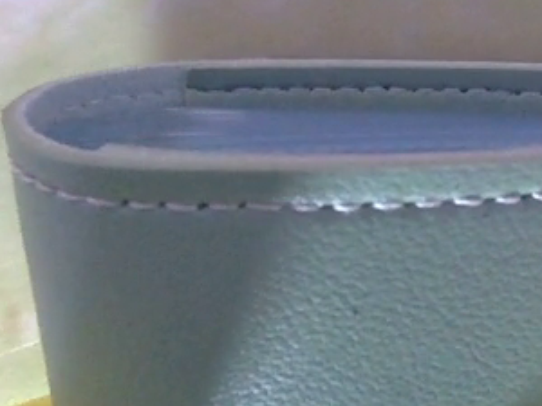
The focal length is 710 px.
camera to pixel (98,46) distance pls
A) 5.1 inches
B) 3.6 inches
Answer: B
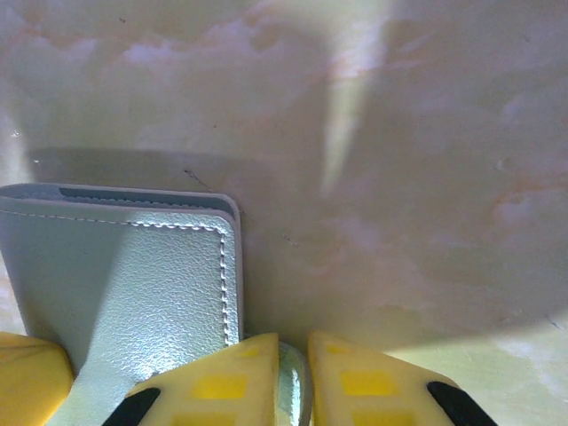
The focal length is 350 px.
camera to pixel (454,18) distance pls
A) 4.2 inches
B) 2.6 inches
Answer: B
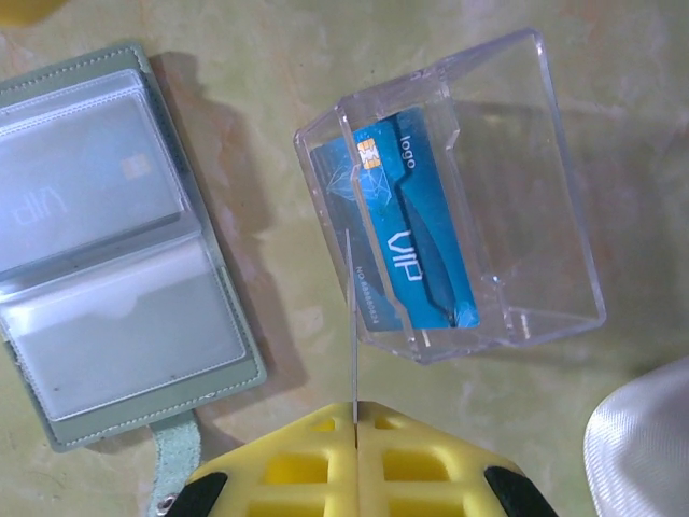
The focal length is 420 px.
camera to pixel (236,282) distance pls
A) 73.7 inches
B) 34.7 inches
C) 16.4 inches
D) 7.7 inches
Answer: D
